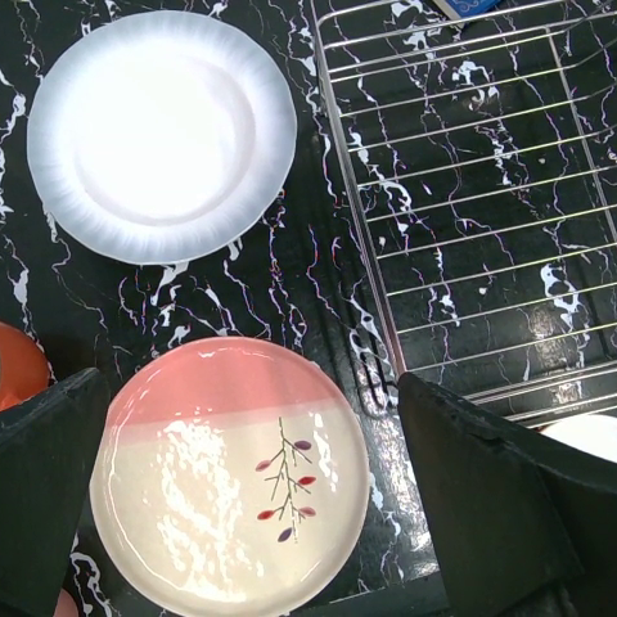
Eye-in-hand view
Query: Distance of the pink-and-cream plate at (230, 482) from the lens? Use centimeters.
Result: I'd say 38.0 cm.
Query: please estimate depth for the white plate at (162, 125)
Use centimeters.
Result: Roughly 41.3 cm.
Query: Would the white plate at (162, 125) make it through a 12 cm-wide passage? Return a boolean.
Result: False
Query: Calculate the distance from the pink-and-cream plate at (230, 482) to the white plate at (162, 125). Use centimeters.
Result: roughly 29.2 cm
